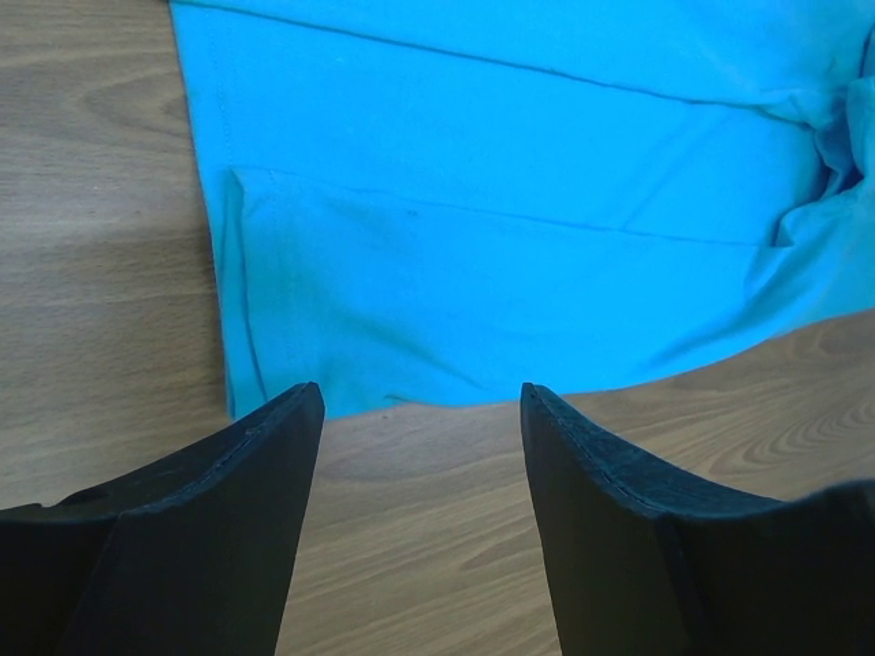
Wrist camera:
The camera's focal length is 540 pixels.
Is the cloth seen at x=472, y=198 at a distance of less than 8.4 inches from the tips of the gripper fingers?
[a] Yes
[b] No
[a] Yes
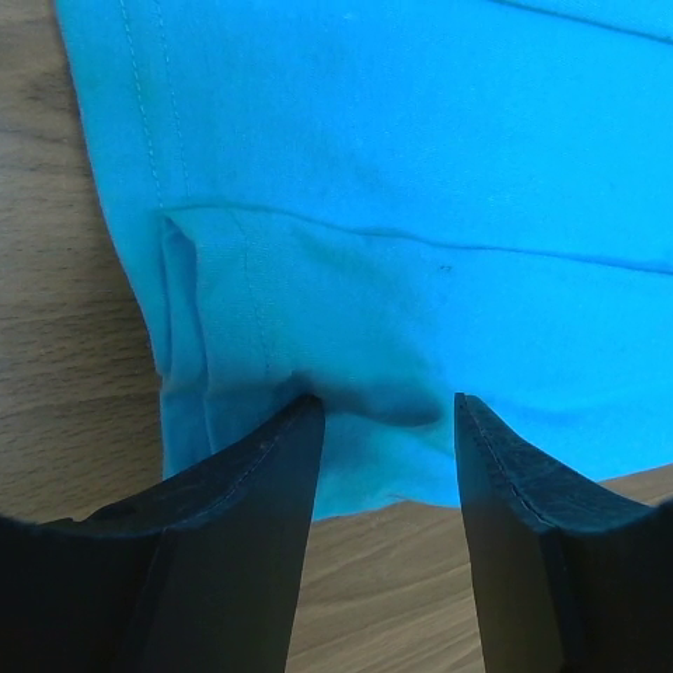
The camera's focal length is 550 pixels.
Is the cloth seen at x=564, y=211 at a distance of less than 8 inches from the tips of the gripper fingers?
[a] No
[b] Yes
[b] Yes
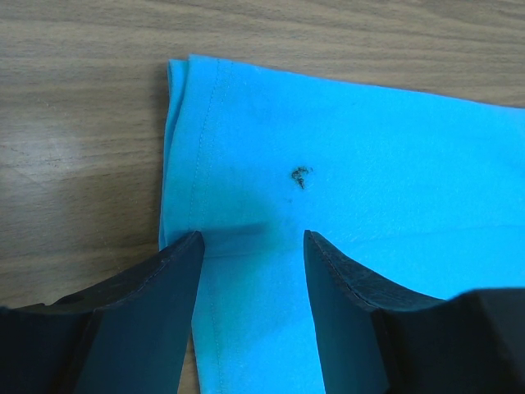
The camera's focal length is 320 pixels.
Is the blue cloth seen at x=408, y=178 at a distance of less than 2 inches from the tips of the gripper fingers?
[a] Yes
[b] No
[b] No
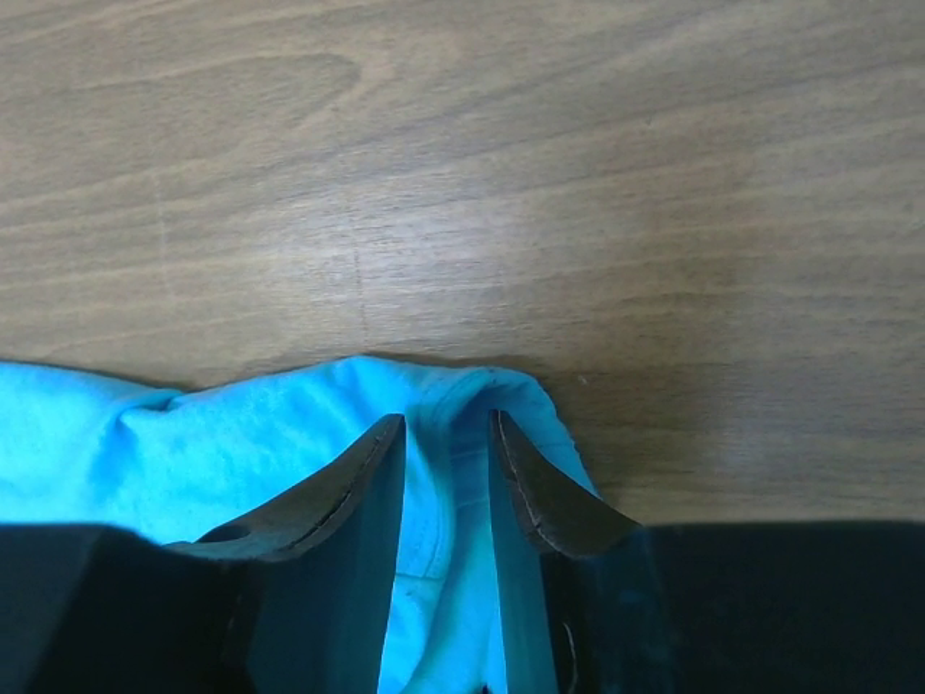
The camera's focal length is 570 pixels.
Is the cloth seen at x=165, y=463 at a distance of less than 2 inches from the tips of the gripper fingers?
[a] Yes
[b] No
[b] No
